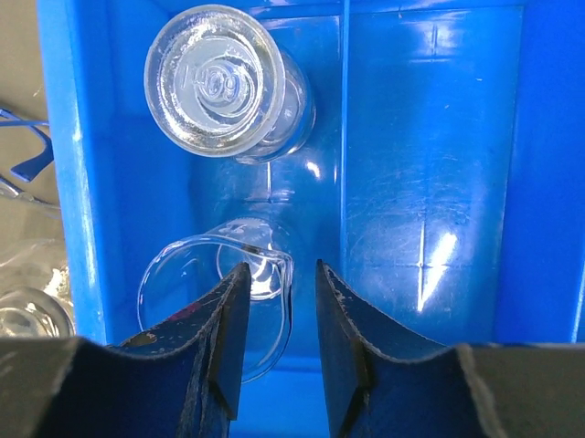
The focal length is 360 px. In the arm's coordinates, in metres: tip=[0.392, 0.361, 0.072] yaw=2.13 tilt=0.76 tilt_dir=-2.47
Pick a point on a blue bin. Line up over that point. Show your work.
Blue bin: at (448, 139)
Spot straight below the gripper: (293, 249)
Gap right in the image ≈ 0.076 m
Gap up in the image ≈ 0.059 m
Image right, in the arm's axes = (cos(yaw), sin(yaw)) = (cos(2.13), sin(2.13)) = (-0.531, 0.848)
Image up, in the arm's axes = (-sin(yaw), cos(yaw)) = (-0.848, -0.531)
Move = gap right × image right + gap up × image up = 0.076 × (-0.531, 0.848) + 0.059 × (-0.848, -0.531) = (-0.090, 0.033) m
Goal = tip + move = (0.392, 0.361) + (-0.090, 0.033) = (0.302, 0.394) m
Length of the move = √((-0.090)² + 0.033²) = 0.096 m
Already lined up (within 0.02 m)? 0.096 ≥ 0.02, so no
